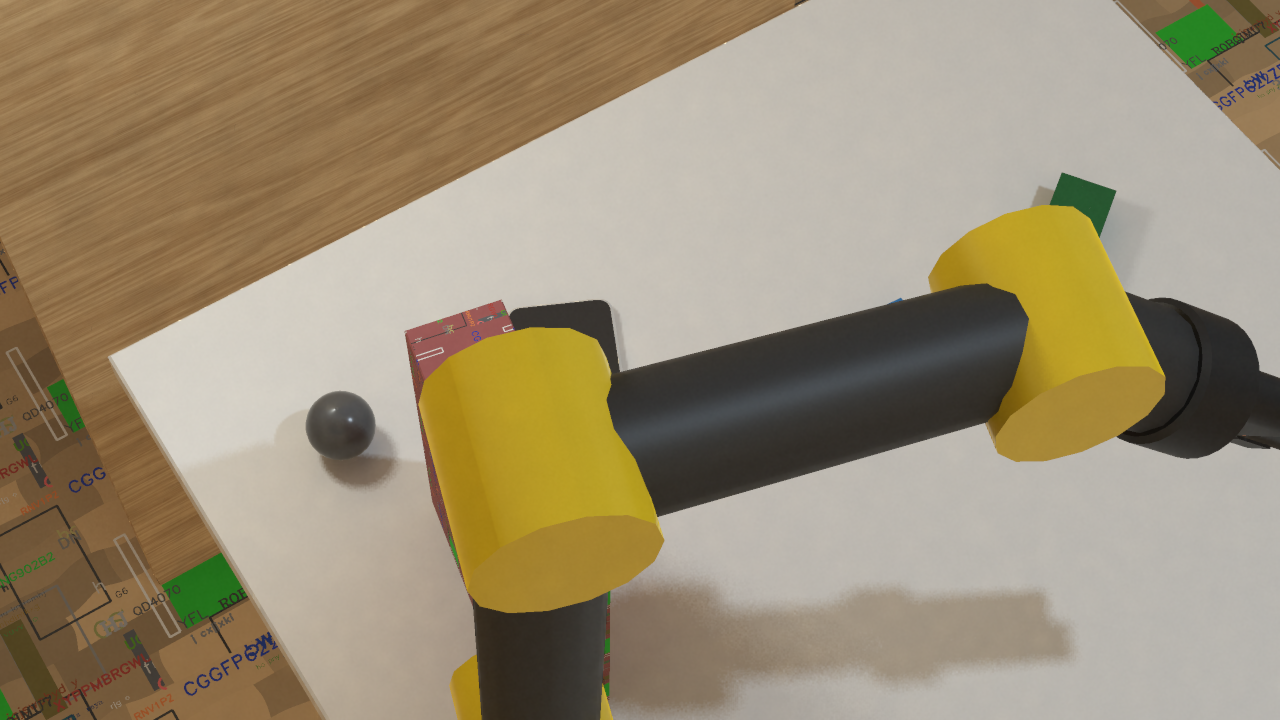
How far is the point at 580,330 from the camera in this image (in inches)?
53.99

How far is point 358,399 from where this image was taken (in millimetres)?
1307

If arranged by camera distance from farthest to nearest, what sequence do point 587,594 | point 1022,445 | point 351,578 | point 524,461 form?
point 351,578
point 1022,445
point 587,594
point 524,461

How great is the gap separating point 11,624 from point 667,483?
154.6cm

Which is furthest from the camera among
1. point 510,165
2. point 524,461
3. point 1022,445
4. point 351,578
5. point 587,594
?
point 510,165

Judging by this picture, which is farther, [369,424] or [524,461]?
[369,424]

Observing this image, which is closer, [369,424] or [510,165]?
[369,424]

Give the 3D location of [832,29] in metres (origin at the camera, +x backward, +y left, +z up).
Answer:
(-1.518, -0.144, 0.247)

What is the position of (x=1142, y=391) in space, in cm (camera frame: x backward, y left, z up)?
(-88.2, -21.9, -1.4)

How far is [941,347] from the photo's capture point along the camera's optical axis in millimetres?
851

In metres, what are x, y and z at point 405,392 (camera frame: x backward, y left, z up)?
(-1.354, 0.157, -0.022)

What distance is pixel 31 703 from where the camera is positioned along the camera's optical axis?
212.5 centimetres

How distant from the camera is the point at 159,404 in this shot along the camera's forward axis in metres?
1.35

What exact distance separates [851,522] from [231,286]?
2.487ft

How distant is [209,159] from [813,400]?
3.221 feet

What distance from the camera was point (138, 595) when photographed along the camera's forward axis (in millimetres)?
2189

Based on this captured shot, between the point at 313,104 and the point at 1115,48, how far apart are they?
0.66m

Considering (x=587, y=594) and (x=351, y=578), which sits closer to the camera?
(x=587, y=594)

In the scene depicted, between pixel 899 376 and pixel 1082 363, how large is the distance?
0.08 metres

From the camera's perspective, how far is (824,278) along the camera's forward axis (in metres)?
1.41

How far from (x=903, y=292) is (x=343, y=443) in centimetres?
39.9

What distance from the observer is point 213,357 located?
4.481 ft

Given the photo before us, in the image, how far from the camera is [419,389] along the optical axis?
3.786 feet
